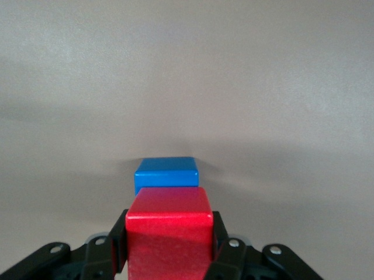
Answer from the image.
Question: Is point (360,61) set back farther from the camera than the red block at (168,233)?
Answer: yes

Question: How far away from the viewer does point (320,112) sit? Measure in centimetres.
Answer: around 21.7 centimetres

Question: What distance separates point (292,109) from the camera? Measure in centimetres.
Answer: around 21.5 centimetres

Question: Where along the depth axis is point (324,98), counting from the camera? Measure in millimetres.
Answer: around 215 millimetres

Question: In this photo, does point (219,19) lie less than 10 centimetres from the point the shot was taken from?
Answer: no

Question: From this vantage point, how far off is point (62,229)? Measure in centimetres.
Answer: around 22.0 centimetres

